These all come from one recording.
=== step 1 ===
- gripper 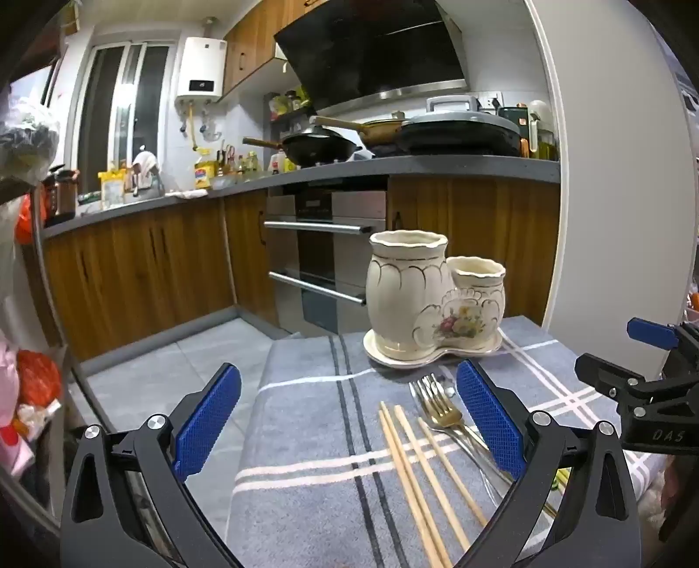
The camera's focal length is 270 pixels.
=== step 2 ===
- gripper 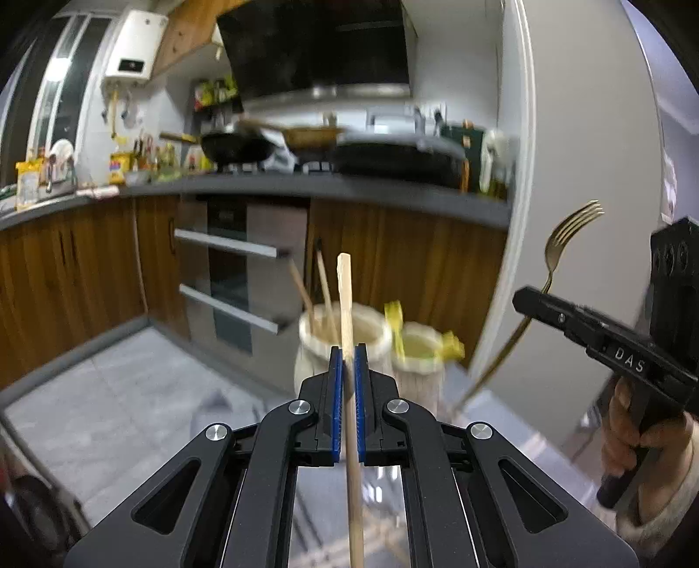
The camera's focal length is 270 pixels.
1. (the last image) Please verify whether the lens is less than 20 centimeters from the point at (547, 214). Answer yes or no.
no
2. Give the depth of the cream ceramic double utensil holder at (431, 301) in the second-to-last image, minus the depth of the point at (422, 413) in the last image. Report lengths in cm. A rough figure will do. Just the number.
19
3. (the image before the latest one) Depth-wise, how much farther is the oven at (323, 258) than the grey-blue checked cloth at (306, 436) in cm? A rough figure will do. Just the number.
68
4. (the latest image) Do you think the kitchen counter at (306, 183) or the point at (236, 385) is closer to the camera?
kitchen counter at (306, 183)
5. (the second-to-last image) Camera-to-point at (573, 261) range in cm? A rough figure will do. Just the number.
33
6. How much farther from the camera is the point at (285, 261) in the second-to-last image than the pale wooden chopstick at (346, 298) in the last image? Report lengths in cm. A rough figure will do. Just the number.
90
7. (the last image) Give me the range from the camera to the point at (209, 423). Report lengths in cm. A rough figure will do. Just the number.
27
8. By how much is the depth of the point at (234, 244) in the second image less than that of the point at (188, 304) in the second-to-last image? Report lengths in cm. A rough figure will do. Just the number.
63
